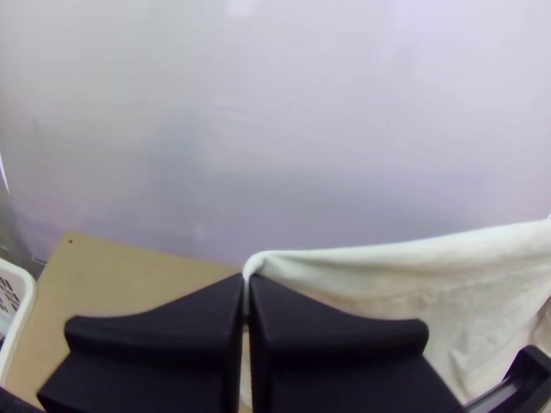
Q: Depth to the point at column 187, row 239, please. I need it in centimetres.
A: 58 centimetres
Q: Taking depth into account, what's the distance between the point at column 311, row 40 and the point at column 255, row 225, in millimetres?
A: 377 millimetres
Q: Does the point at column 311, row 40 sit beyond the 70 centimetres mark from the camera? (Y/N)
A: N
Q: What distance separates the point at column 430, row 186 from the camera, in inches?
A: 20 inches
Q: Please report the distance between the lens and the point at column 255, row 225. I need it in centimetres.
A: 56 centimetres
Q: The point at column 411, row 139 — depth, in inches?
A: 18 inches
